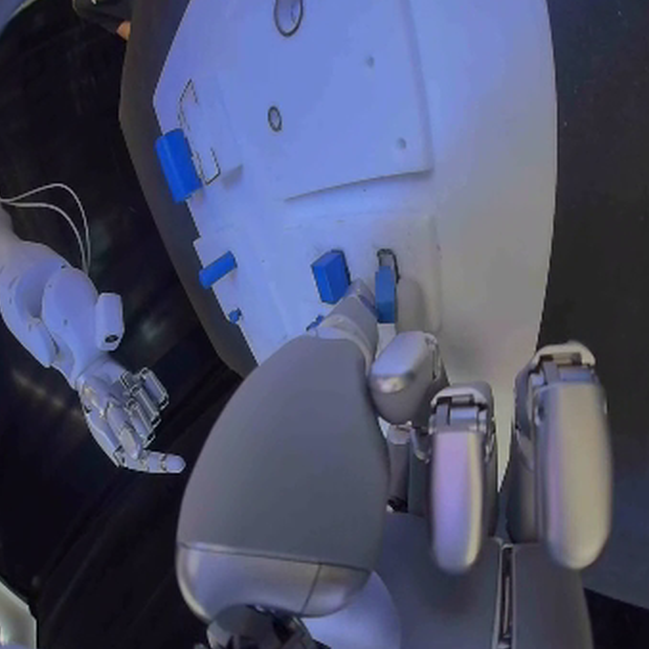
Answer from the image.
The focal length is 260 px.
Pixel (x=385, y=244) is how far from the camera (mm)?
131 millimeters
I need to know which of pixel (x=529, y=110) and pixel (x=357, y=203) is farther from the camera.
Pixel (x=357, y=203)
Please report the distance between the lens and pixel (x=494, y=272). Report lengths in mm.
101 millimeters
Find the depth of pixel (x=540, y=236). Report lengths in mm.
79 millimeters
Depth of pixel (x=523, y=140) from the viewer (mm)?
69 millimeters
